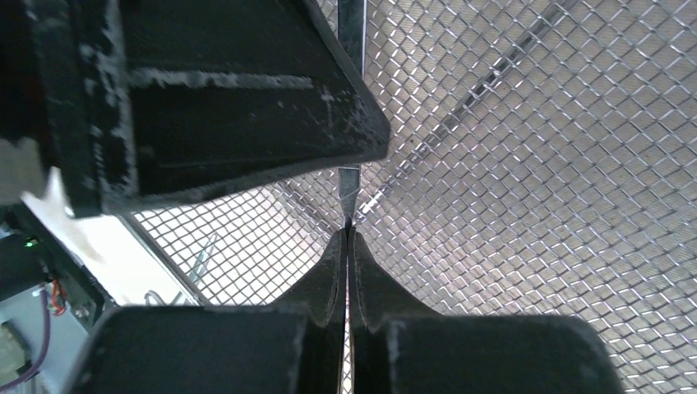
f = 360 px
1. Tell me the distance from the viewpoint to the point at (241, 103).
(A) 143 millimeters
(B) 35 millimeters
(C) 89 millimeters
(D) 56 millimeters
C
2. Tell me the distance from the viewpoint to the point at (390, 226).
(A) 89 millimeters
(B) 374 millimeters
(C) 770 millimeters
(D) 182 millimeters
D
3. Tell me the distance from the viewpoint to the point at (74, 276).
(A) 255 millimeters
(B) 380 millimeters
B
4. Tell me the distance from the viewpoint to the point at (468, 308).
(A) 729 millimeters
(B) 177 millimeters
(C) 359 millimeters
B
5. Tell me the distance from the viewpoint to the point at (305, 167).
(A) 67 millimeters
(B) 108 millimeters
B
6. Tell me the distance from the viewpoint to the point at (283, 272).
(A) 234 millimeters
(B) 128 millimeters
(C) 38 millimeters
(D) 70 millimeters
A
